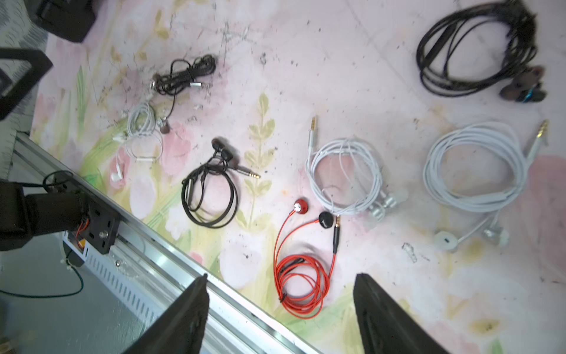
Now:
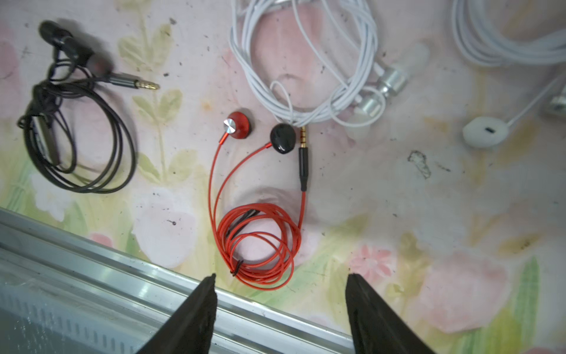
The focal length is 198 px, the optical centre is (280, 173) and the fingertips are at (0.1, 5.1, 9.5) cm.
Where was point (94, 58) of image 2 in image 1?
[232, 159]
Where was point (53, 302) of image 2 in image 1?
[149, 295]
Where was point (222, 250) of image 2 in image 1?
[276, 282]
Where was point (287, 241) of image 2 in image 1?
[320, 285]
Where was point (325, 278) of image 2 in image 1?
[342, 322]
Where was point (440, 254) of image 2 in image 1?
[427, 321]
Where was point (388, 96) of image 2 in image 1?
[387, 209]
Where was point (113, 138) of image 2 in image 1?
[230, 199]
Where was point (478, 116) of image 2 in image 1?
[443, 230]
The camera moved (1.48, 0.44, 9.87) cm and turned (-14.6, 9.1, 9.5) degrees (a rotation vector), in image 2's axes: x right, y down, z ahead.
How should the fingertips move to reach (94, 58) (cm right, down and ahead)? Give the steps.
In image 1: (232, 159)
Lens distortion: small
Corrected for the turn = (232, 159) rotated by (14.6, -9.1, -9.5) degrees = (187, 116)
Parallax in x = 187 - 94 = 93 px
Pixels from centre = 187 - 280 = -93 px
Depth = (focal length × move right - pixels from centre × move ahead) / parallax = (198 × 1.48 - (-93) × 9.87) / 93 = (293.04 - (-917.91)) / 93 = 1210.95 / 93 = 13.0 cm
Right of the camera ≈ -12.3 cm
Down from the camera ≈ -7.0 cm
From the fingertips = (right, down, depth) - fingertips = (-12.3, -7.0, 13.0) - (0.1, 5.1, 9.5) = (-12.4, -12.1, 3.5) cm
If I closed now, would that point be between the fingertips? no
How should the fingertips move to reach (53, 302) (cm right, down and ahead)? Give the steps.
In image 1: (149, 295)
Lens distortion: small
Corrected for the turn = (149, 295) rotated by (14.6, -9.1, -9.5) degrees = (139, 264)
Parallax in x = 139 - 53 = 86 px
Pixels from centre = 139 - 280 = -141 px
Depth = (focal length × move right - pixels from centre × move ahead) / parallax = (198 × 1.48 - (-141) × 9.87) / 86 = (293.04 - (-1391.67)) / 86 = 1684.71 / 86 = 19.6 cm
Right of the camera ≈ -22.4 cm
Down from the camera ≈ 12.0 cm
From the fingertips = (right, down, depth) - fingertips = (-22.4, 12.0, 19.6) - (0.1, 5.1, 9.5) = (-22.5, 6.9, 10.1) cm
If I closed now, would that point be between the fingertips? no
